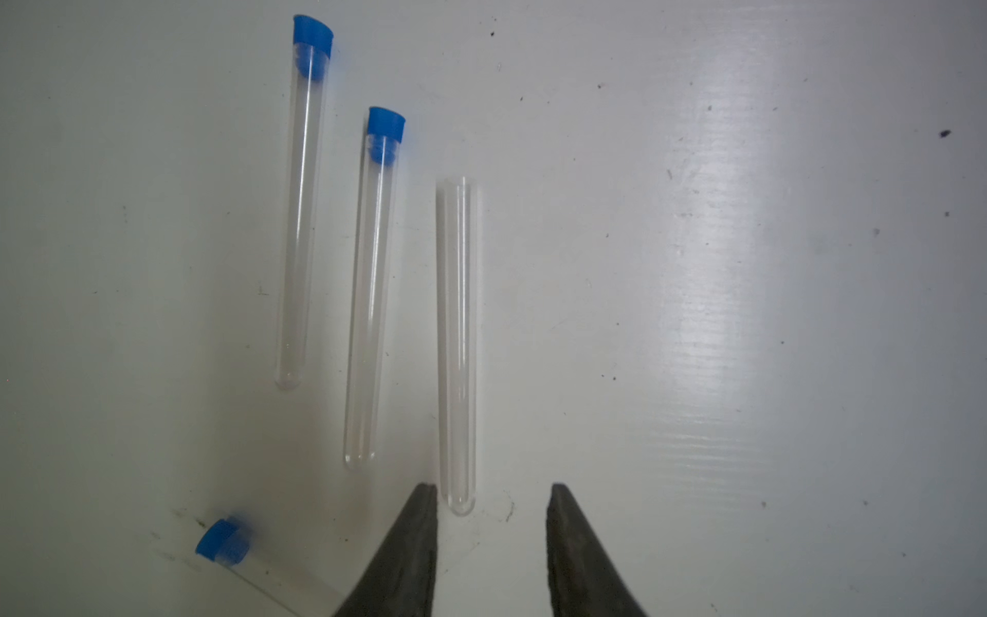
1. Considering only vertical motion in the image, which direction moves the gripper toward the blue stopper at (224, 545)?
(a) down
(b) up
a
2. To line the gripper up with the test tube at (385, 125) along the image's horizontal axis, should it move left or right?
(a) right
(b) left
b
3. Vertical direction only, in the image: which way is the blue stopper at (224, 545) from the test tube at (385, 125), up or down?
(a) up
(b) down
b
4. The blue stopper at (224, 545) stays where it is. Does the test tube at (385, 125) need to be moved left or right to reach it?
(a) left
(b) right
a
